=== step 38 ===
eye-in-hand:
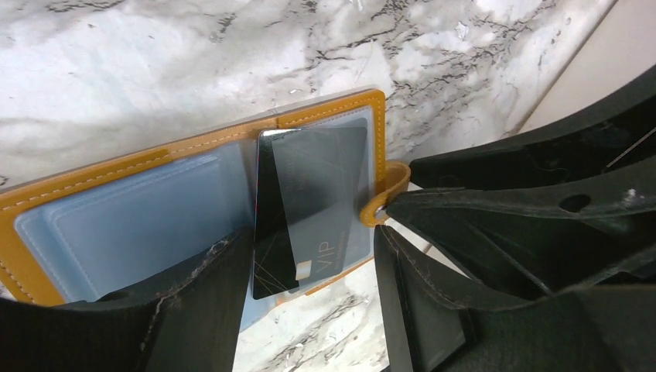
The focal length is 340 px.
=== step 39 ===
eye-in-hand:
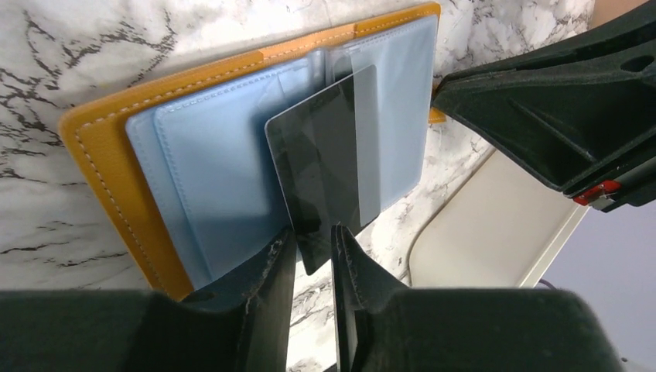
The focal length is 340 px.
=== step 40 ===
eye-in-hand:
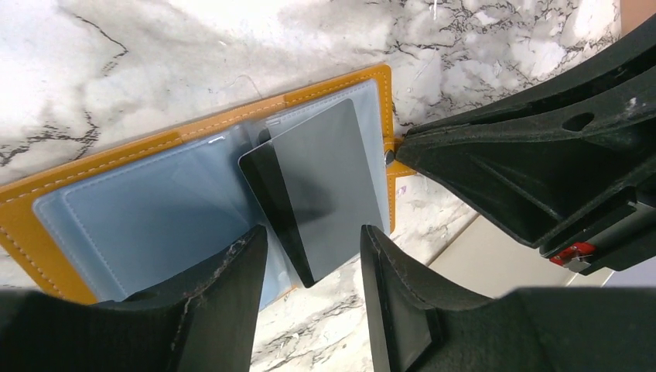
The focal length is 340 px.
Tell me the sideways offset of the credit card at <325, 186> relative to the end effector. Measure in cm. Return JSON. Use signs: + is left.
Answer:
{"left_cm": -0.5}
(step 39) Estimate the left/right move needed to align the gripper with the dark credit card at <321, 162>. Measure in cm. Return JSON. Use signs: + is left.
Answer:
{"left_cm": -0.3}
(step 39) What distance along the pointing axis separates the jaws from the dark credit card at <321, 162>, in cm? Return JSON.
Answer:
{"answer_cm": 1.0}
